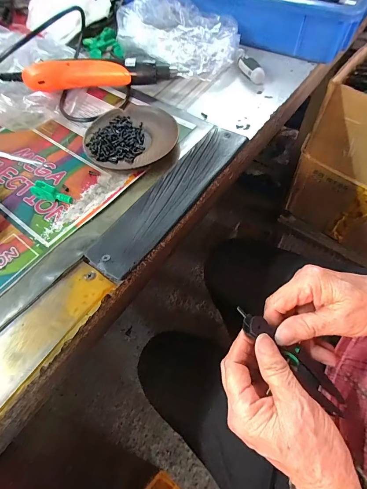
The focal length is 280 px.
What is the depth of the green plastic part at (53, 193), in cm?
30.8
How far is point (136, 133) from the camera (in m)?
0.343
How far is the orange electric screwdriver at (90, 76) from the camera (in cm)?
40.5
